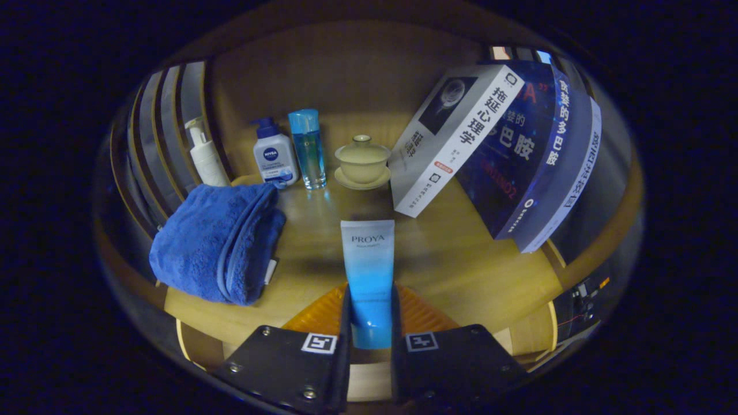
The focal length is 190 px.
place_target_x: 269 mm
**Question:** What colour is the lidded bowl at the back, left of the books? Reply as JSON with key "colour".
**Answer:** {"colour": "pale yellow-green"}

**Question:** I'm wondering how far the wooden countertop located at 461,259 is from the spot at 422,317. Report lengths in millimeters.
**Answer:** Approximately 120 mm

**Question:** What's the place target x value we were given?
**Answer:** The place target x is 269 mm.

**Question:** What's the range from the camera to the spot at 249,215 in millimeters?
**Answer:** Approximately 162 mm

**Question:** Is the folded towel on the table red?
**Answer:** No, the folded towel is blue.

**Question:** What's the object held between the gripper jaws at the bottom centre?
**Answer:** A PROYA squeeze tube

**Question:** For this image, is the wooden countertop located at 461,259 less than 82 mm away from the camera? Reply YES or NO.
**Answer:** NO

